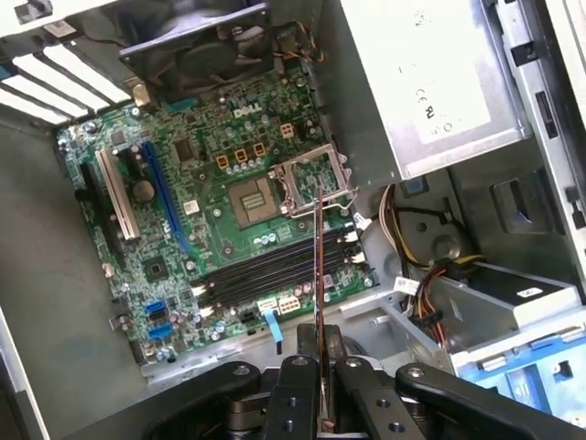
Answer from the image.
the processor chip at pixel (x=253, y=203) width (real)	41 millimeters
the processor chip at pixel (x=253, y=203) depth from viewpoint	348 millimeters
